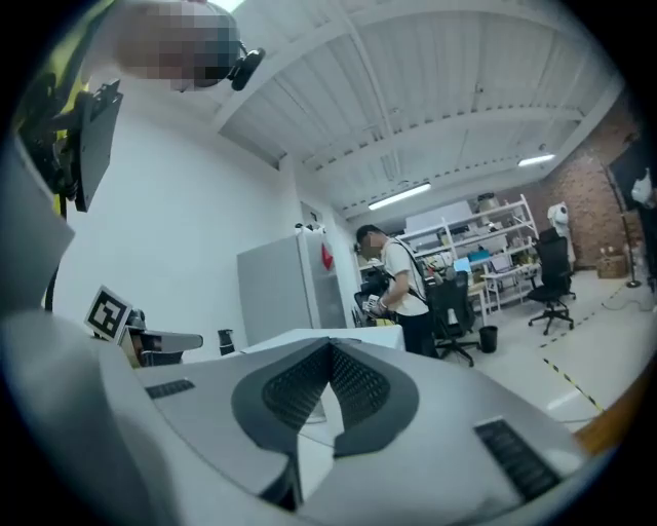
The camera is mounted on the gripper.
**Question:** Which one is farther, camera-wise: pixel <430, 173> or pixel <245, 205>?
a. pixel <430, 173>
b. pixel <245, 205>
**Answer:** a.

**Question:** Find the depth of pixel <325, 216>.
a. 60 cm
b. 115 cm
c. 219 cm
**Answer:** c.

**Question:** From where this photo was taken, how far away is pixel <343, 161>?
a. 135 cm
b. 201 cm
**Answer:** b.

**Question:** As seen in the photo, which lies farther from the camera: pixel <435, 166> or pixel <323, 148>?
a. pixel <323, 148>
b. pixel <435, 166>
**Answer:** b.

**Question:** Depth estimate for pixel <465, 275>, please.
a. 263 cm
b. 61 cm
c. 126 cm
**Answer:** c.

